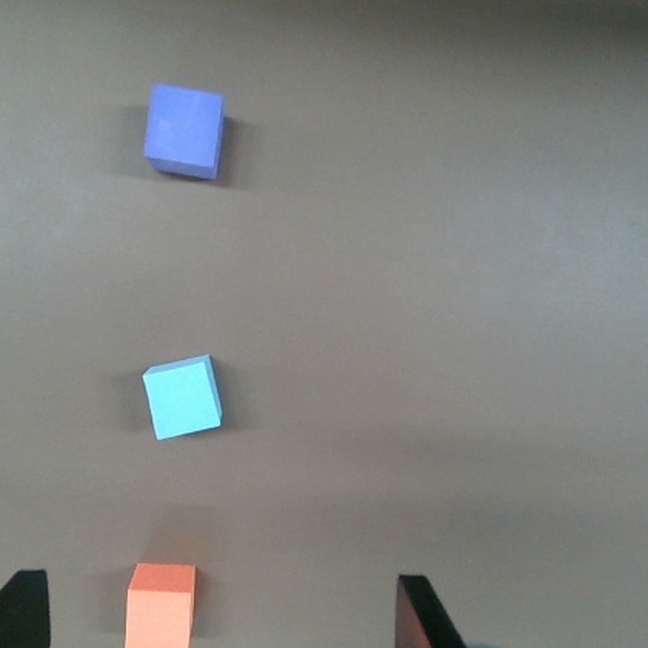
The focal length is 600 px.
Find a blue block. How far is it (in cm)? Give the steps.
Position in the image: (182, 145)
Opposite edges: (148, 127), (220, 135)
Size in the image = √((220 − 148)² + (135 − 127)²) = 72 px
Physical size ≈ 6.1 cm
Depth = focal length × physical size ÷ size in the image = 600 × 6.1 ÷ 72 = 50.8 cm
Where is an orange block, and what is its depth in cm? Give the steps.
Position in the image: (162, 588)
Opposite edges: (127, 606), (193, 609)
Size in the image = √((193 − 127)² + (609 − 606)²) = 66 px
Physical size ≈ 6.3 cm
Depth = focal length × physical size ÷ size in the image = 600 × 6.3 ÷ 66 = 57.3 cm
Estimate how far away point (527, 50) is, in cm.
56.8
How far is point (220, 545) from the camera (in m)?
0.621
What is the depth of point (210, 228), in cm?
57.5
